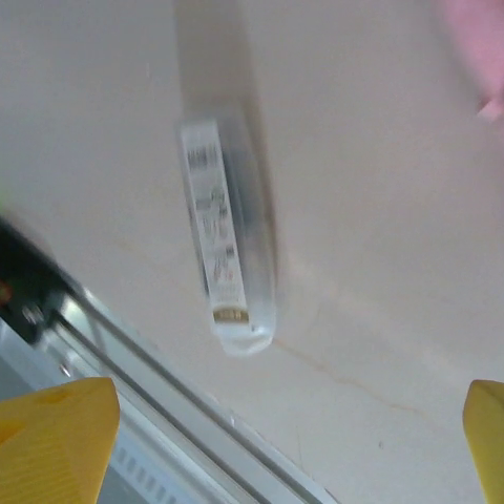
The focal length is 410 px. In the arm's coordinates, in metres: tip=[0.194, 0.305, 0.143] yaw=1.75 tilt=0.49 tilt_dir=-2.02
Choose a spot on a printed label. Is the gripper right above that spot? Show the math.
Printed label: pixel (207, 177)
Where the gripper would land: (391, 276)
Error right in the picture ~ -0.098 m
Error up in the picture ~ 0.049 m
Picture right, in the arm's axes = (cos(yaw), sin(yaw)) = (cos(1.75), sin(1.75)) = (-0.178, 0.984)
Picture up, in the arm's axes = (-sin(yaw), cos(yaw)) = (-0.984, -0.178)
Move = error right * picture right + error up * picture up = -0.098 * (-0.178, 0.984) + 0.049 * (-0.984, -0.178) = (-0.031, -0.105) m
New position = tip + move = (0.194, 0.305) + (-0.031, -0.105) = (0.163, 0.200) m
Length of the move = sqrt((-0.031)**2 + (-0.105)**2) = 0.109 m
Lined up (within 0.02 m)? 0.109 >= 0.02, so no
